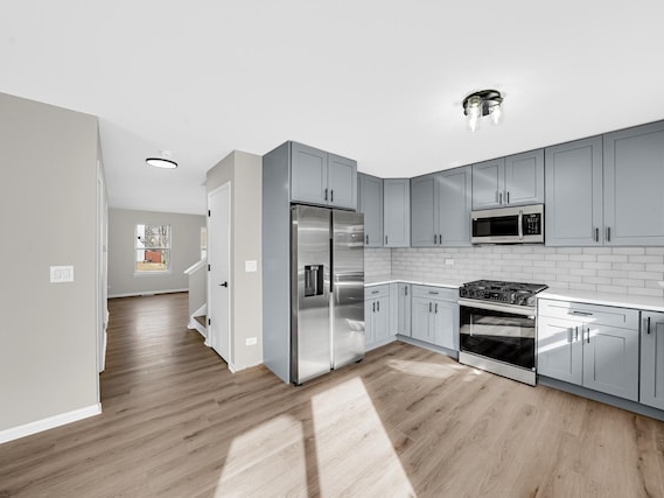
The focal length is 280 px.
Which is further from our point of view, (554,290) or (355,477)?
(554,290)

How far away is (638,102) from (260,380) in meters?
4.10

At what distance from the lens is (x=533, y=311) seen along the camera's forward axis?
264cm

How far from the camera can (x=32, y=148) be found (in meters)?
2.23

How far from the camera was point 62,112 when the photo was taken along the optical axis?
233 centimetres

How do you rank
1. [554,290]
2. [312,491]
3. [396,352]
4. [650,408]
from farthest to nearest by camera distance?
1. [396,352]
2. [554,290]
3. [650,408]
4. [312,491]

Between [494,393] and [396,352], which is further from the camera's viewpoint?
[396,352]

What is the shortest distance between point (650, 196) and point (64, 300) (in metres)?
5.01

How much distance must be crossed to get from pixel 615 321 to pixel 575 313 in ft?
0.87

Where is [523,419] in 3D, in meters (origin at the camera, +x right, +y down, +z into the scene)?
(1.58, 1.40, 2.18)

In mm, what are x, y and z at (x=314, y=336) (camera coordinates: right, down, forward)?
(-174, 932, 2957)

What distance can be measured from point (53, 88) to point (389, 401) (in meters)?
3.55

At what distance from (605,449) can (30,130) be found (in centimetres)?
477

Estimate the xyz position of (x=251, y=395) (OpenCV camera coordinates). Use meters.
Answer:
(-0.76, 1.41, 2.71)

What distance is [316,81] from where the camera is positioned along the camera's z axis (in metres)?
1.84

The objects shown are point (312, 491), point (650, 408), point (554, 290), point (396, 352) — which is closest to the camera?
point (312, 491)

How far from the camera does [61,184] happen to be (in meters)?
2.33

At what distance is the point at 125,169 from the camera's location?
13.5 ft

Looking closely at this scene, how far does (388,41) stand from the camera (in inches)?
57.8

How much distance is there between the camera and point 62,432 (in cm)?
223

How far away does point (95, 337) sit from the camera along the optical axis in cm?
243

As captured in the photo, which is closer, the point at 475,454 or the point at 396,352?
the point at 475,454

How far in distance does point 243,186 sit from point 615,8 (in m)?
3.09
